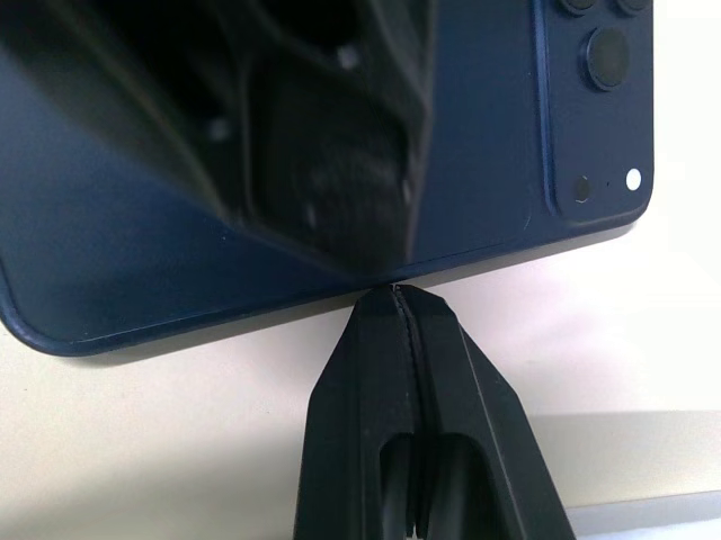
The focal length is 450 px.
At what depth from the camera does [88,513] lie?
0.09 meters

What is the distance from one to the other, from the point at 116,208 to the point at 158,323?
2.2cm

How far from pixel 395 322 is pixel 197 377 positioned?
0.05m

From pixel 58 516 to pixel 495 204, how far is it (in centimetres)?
11.2

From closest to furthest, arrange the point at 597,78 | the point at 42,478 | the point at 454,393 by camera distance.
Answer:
the point at 454,393 → the point at 42,478 → the point at 597,78

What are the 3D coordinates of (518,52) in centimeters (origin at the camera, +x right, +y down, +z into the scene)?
(3.8, -5.1, 10.3)

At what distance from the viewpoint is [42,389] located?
8.6 cm

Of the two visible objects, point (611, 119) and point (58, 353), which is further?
point (611, 119)

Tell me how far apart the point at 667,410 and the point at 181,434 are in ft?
0.45

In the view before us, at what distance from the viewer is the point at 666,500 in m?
0.13

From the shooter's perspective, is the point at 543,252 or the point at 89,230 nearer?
the point at 89,230

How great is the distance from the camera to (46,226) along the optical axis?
0.242 feet

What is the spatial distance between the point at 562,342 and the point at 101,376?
0.379 ft

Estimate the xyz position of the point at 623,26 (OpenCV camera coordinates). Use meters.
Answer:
(0.072, -0.066, 0.118)

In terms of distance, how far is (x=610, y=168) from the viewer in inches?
4.82

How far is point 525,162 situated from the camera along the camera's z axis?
10.7cm

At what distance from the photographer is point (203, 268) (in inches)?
3.23

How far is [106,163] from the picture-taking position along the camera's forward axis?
0.07 m

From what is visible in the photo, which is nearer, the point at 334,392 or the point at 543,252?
the point at 334,392

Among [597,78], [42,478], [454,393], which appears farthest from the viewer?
[597,78]

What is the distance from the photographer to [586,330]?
128mm

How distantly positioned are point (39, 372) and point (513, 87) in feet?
0.39

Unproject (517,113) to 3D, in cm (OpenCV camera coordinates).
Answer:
(3.8, -3.7, 10.4)
